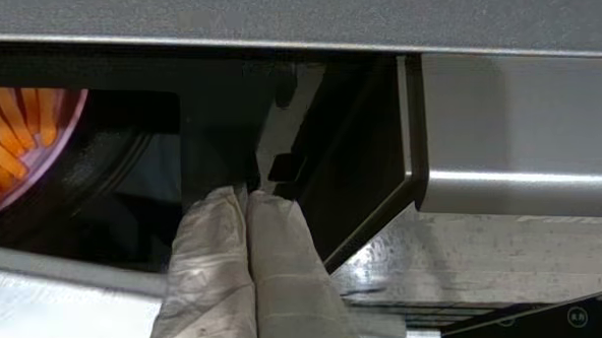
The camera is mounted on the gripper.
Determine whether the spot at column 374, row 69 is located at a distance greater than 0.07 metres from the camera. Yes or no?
yes

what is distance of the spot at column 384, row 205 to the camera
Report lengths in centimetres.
It's 14.2 centimetres away.

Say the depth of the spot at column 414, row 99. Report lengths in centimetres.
Looks like 13.2 centimetres.

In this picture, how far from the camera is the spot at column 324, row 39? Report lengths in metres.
I'd say 0.129 metres.

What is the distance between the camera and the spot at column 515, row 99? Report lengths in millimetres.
134 millimetres or so.

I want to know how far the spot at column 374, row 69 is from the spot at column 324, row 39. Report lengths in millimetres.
roughly 13 millimetres

